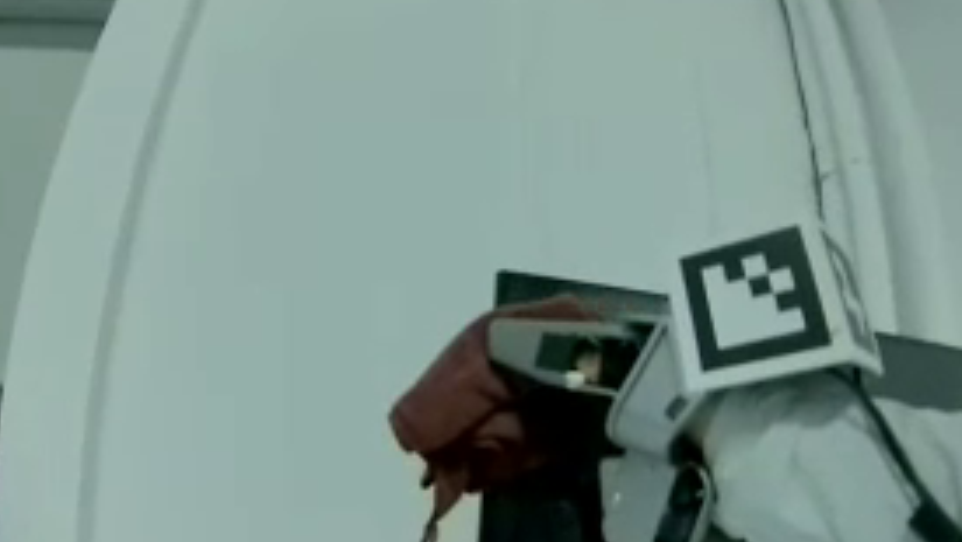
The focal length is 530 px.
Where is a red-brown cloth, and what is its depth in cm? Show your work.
Pixel: (460, 417)
Edges: (433, 365), (535, 466)
Apparent size = sqrt((535 - 433)^2 + (466 - 365)^2) = 144 px
Real size: about 8.6 cm
Distance from the camera = focal length * real size / apparent size = 530 * 8.6 / 144 = 31.7 cm
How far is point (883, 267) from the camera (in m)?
0.68
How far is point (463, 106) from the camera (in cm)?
63.4
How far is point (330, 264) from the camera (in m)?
0.56
